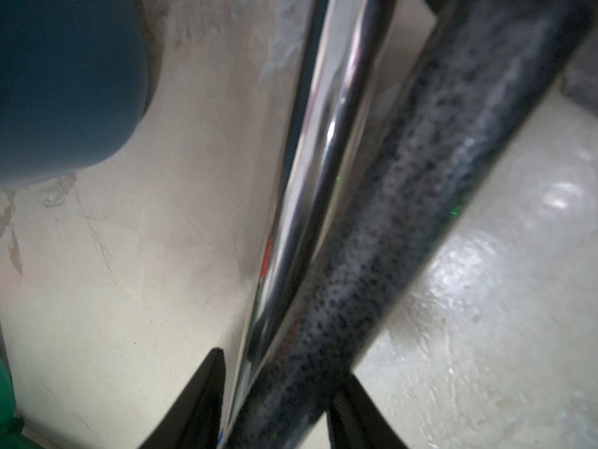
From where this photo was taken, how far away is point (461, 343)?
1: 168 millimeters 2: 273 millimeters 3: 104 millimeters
3: 104 millimeters
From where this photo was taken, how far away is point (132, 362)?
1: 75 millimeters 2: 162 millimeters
2: 162 millimeters
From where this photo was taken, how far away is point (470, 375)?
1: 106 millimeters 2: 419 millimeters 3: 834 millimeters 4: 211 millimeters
1: 106 millimeters
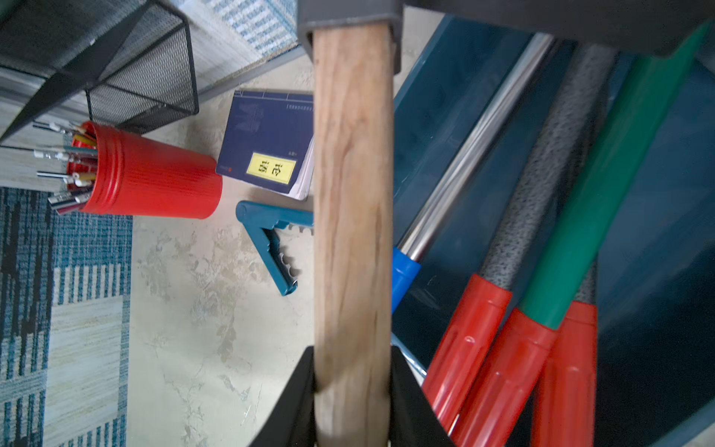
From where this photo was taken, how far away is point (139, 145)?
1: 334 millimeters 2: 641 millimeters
1: 334 millimeters
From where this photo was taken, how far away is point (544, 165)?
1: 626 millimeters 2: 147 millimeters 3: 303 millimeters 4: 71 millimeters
2: 147 millimeters
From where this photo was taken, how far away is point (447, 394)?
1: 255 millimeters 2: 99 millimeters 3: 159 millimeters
3: 159 millimeters
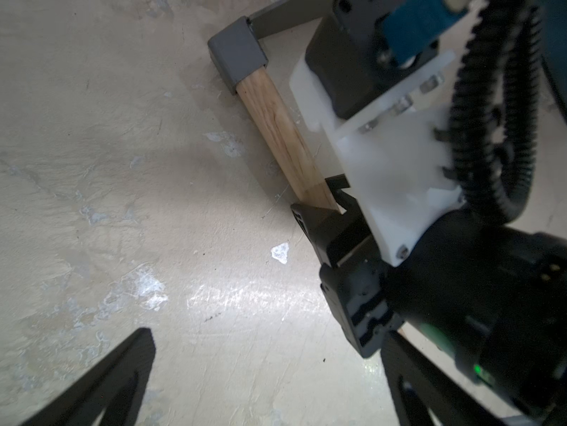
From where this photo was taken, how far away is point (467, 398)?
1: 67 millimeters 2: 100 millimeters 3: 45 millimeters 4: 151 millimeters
1: 67 millimeters
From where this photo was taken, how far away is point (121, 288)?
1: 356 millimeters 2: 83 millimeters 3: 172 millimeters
3: 172 millimeters
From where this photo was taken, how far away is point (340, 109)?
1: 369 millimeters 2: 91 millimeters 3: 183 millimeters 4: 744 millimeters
2: 91 millimeters
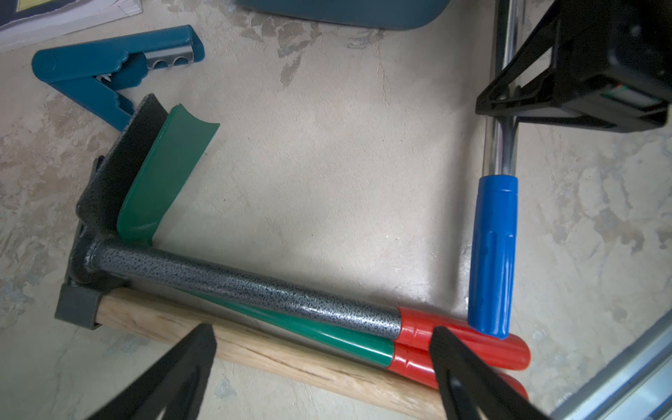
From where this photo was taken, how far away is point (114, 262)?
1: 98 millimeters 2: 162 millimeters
2: 162 millimeters
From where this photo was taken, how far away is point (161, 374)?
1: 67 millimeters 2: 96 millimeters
1: 67 millimeters
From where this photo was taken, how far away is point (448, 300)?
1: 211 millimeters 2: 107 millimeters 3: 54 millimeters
1: 211 millimeters
